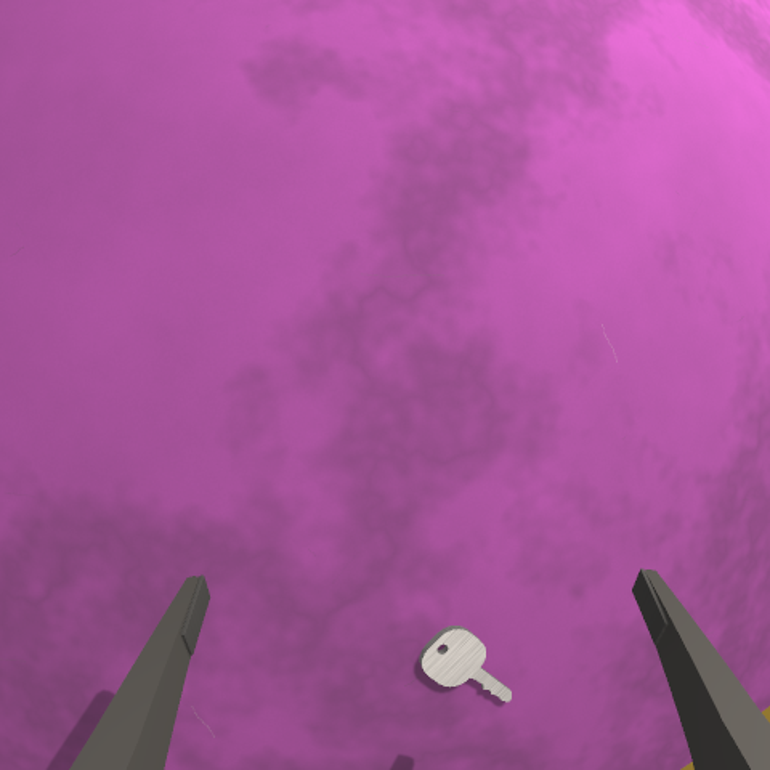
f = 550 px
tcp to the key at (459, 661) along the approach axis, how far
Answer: 3.0cm
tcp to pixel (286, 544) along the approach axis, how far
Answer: 4.4cm
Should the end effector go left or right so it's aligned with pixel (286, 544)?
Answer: left
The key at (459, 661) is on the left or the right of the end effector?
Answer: right
